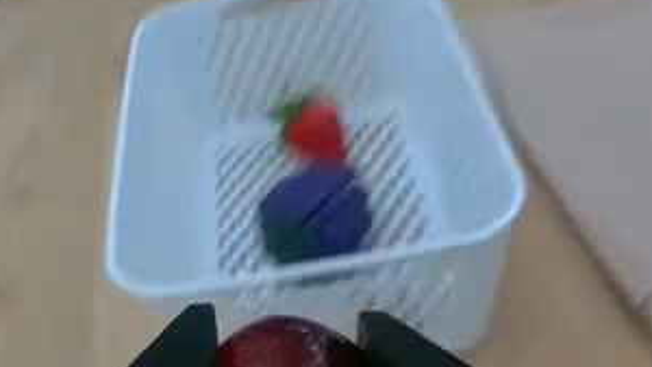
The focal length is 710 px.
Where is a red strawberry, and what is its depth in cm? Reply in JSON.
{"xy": [311, 129], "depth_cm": 36.0}
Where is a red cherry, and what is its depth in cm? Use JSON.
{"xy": [287, 361], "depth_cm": 8.8}
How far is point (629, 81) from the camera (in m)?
0.360
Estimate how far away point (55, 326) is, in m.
0.346
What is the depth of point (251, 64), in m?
0.376
